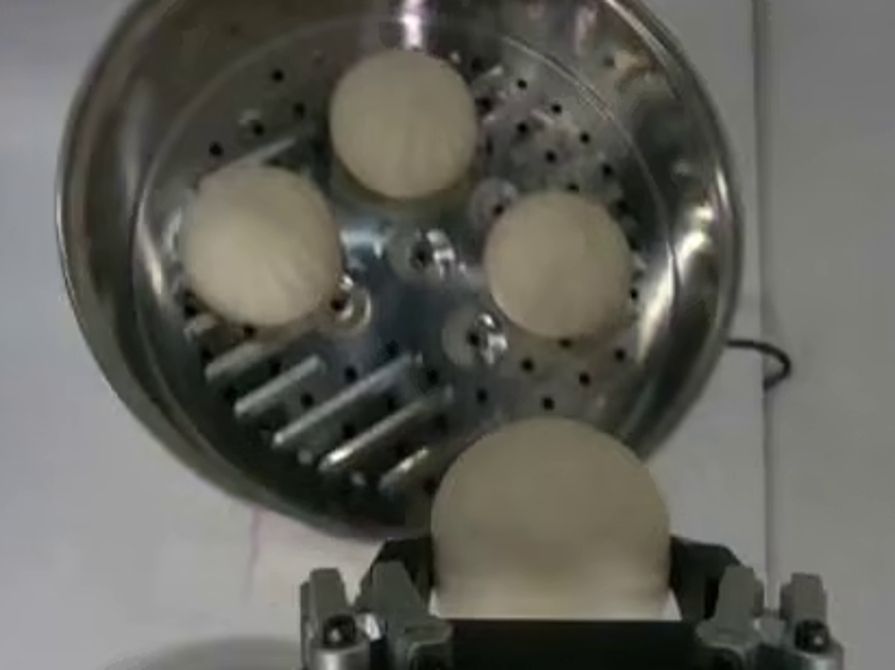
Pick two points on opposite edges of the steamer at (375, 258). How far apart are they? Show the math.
Real span ≈ 28.8 cm
Opposite edges: (64, 258), (741, 258)
Apparent span = 741 - 64 = 677 px
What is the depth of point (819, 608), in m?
0.17
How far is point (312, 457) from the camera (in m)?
0.35
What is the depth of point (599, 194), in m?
0.40
